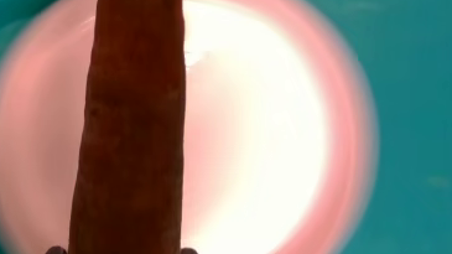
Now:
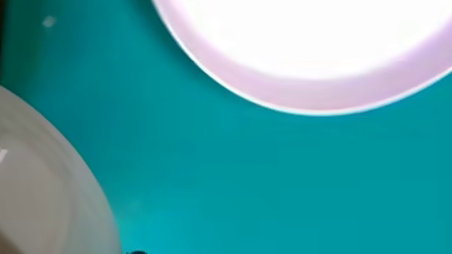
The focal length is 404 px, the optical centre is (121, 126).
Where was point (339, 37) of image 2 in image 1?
[251, 213]
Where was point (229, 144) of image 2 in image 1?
out of view
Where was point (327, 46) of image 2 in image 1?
[243, 223]
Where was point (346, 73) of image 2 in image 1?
[270, 239]
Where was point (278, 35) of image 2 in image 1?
[196, 228]
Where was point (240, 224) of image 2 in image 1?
out of view
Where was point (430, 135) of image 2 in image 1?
out of view
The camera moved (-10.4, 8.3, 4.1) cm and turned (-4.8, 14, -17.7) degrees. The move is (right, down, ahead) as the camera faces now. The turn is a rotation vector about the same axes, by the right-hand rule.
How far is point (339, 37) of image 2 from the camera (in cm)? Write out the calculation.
In image 1: (251, 213)
Lens distortion: small
With the camera's turn undone = (251, 213) rotated by (4.8, -14, 17.7) degrees = (123, 194)
Shift in x = 123 − 339 = -216 px
Pixels from centre = 123 − 121 = 2 px
Depth = (focal length × move right − pixels from centre × move ahead) / shift = (404 × (-10.4) − 2 × 4.1) / (-216) = (-4201.6 − 8.2) / (-216) = -4209.8 / (-216) = 19.5 cm
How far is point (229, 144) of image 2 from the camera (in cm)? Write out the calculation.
In image 1: out of view, so can't triangulate
Depth by eye ≈ 20.8 cm
